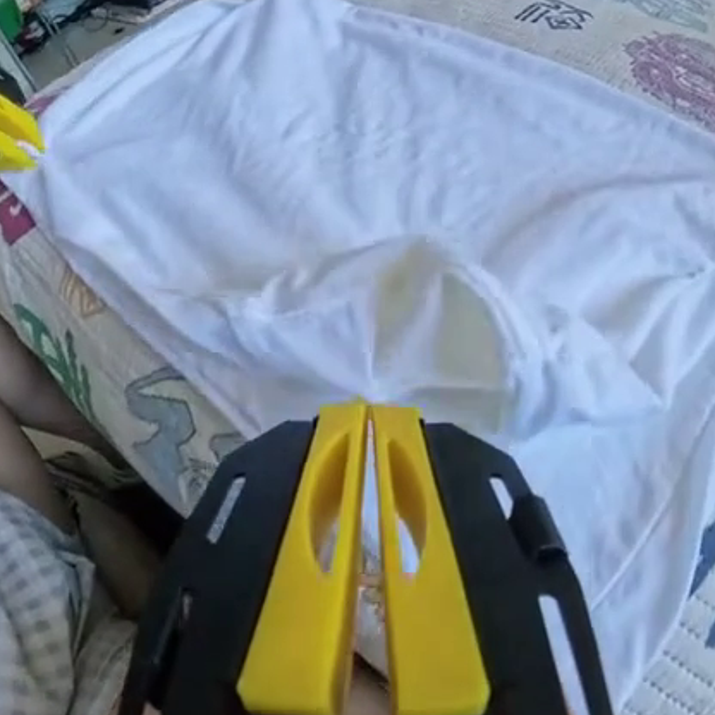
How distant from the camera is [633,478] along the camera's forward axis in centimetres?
15.9

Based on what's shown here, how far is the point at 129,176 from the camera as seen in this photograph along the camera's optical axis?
255mm

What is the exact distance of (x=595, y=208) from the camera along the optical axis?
222 millimetres

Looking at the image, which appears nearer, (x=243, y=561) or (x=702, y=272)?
(x=243, y=561)

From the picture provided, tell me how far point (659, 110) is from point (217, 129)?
0.885 feet

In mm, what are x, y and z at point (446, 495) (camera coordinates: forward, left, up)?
(86, -16, -25)

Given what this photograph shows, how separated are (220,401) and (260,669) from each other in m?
0.147

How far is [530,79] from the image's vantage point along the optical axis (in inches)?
10.87

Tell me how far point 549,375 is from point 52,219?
0.276m

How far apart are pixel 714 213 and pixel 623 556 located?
0.620 feet

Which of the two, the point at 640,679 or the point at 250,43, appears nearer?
the point at 640,679

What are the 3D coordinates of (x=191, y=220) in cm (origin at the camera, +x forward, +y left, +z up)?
(23.2, 8.3, 7.0)

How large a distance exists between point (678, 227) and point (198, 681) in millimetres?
267

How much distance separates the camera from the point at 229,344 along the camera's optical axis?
0.638 ft

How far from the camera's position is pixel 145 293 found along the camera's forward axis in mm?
213

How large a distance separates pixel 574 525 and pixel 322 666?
12.8 cm

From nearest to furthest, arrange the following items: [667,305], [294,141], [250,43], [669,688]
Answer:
1. [669,688]
2. [667,305]
3. [294,141]
4. [250,43]

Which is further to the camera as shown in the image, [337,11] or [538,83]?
[337,11]

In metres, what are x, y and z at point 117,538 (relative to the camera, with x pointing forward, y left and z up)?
(0.486, 0.276, -0.198)

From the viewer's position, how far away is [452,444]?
0.326 ft

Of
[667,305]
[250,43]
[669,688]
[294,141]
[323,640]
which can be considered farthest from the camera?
[250,43]

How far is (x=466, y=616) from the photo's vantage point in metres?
0.064

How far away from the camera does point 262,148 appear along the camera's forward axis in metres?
0.254
